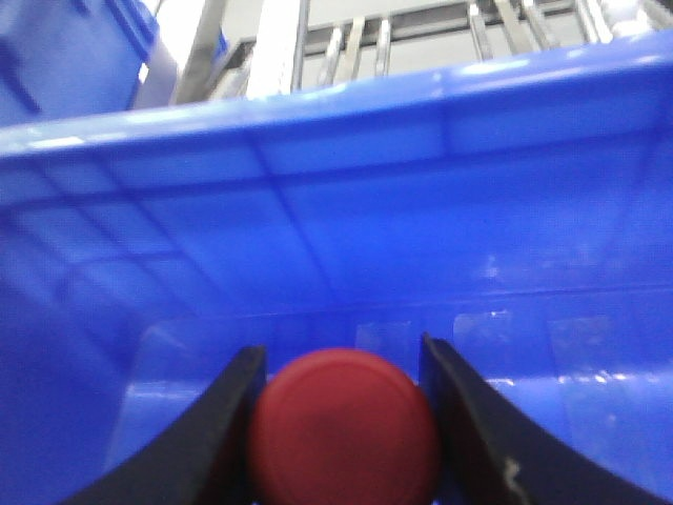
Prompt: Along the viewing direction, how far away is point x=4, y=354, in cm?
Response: Approximately 23.3 cm.

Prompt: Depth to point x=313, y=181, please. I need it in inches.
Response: Approximately 8.0 in.

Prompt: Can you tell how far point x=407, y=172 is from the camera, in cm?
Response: The camera is 19.5 cm from point x=407, y=172.

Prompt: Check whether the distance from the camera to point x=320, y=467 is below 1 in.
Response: no

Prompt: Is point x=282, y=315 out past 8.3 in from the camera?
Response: yes

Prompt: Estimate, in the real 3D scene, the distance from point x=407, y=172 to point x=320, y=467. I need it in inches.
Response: Best guess: 5.2 in.

